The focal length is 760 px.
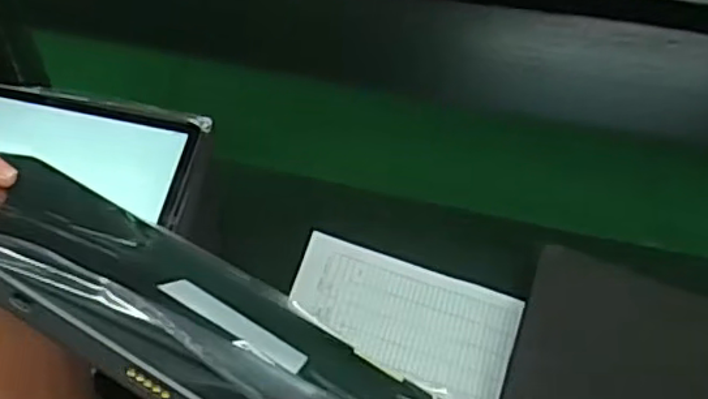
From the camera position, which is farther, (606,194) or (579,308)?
(606,194)

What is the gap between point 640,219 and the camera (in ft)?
3.38

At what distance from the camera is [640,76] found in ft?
3.27

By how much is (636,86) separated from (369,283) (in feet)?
1.65

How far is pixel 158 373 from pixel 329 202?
53.7 cm

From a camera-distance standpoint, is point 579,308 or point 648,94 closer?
point 579,308

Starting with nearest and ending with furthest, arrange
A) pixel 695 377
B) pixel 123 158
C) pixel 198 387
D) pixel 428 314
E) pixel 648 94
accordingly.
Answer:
1. pixel 198 387
2. pixel 123 158
3. pixel 695 377
4. pixel 428 314
5. pixel 648 94

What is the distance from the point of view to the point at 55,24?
113.5cm

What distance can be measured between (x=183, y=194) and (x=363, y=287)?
0.713 ft

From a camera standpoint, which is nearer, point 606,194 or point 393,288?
point 393,288

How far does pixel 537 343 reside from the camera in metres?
0.68

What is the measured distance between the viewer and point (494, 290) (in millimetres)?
707

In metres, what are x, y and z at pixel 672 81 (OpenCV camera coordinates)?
(0.380, -0.146, 0.980)

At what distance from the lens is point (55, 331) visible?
0.19 m

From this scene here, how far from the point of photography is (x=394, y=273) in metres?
0.71

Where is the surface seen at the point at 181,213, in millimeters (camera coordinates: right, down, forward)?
(-124, 10, 539)

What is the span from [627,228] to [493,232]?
39.0cm

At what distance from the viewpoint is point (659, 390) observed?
24.76 inches

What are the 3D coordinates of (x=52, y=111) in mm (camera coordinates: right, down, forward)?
(-241, -70, 578)

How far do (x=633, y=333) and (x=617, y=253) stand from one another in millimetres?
69

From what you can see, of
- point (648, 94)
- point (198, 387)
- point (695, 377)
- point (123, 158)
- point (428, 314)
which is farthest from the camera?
point (648, 94)

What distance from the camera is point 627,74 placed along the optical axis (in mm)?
1009

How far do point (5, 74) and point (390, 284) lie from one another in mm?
388
